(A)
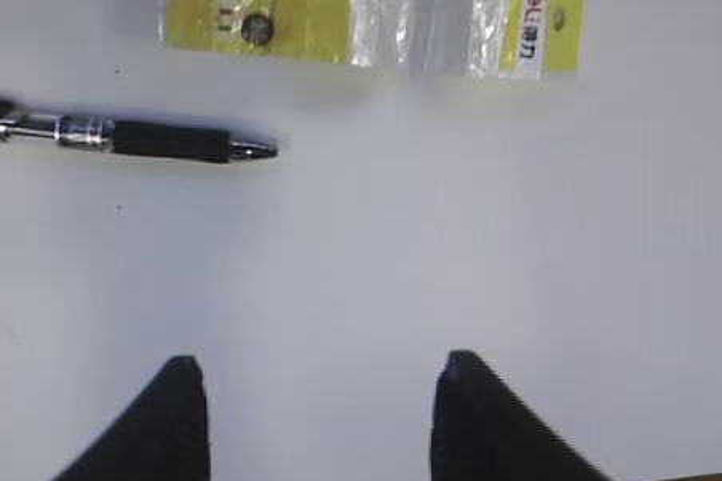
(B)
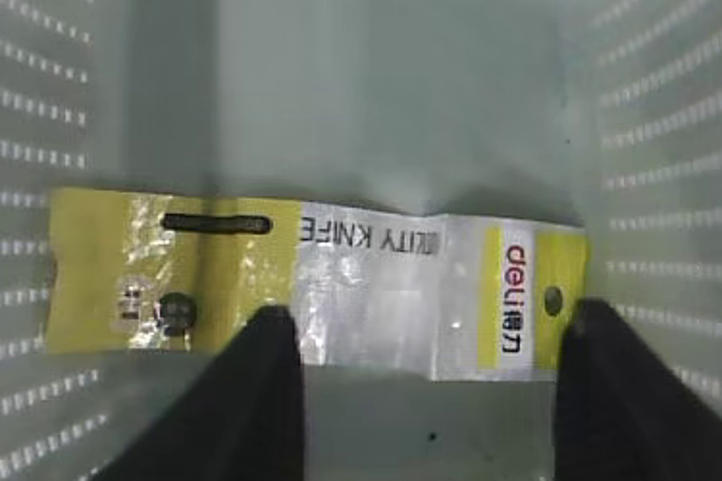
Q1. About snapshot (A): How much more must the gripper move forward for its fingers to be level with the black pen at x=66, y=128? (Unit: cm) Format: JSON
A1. {"value_cm": 15.0}

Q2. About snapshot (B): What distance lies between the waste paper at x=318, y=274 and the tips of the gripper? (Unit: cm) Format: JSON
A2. {"value_cm": 10.9}

